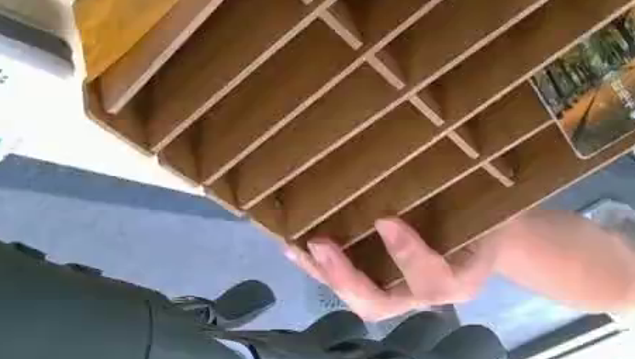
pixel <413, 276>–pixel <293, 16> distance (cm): 14.3
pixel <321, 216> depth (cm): 28.9
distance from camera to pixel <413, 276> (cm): 29.9
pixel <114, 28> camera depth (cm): 25.2
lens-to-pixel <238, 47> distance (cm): 23.8
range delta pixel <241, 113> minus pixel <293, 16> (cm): 4.4
